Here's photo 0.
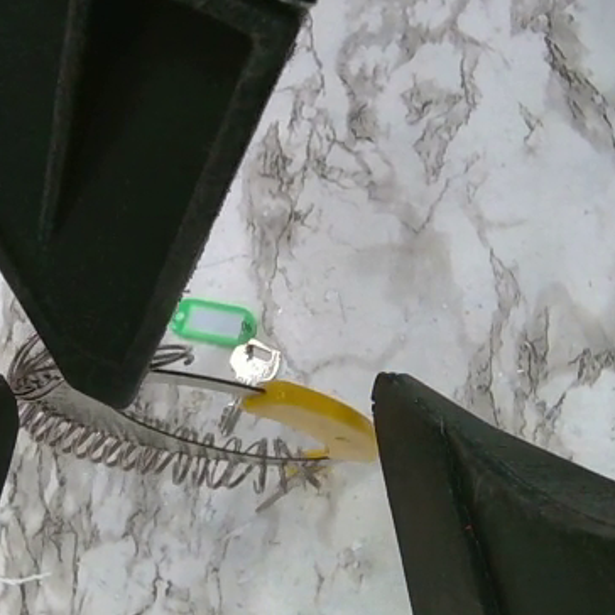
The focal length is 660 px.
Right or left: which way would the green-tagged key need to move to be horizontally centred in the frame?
right

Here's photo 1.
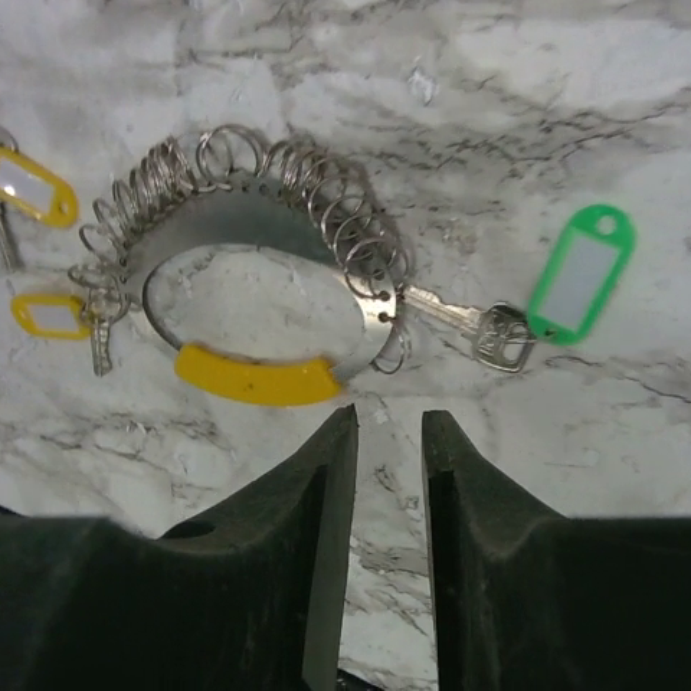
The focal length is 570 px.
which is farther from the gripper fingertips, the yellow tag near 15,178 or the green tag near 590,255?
yellow tag

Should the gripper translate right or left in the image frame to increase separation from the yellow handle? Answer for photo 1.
right

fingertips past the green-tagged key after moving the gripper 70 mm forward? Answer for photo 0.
no

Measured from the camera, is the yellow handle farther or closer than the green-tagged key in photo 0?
closer

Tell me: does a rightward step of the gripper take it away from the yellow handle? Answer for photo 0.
no

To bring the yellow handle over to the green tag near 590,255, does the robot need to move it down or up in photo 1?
up

